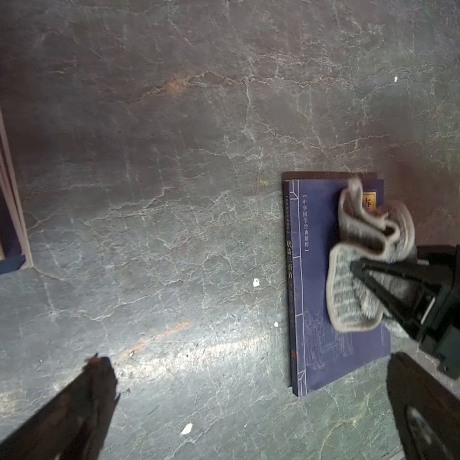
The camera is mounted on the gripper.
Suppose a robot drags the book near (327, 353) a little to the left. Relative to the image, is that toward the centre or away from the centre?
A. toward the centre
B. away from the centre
A.
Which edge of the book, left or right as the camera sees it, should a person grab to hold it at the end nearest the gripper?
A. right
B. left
B.
